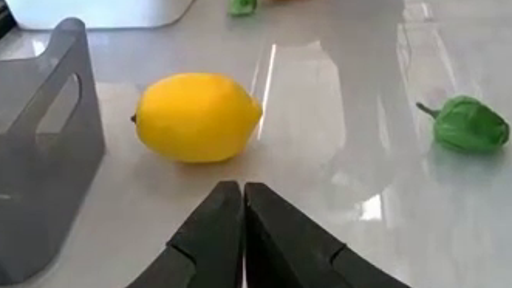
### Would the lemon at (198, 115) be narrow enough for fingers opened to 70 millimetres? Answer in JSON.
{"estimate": true}

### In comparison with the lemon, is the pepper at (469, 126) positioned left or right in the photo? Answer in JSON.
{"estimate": "right"}

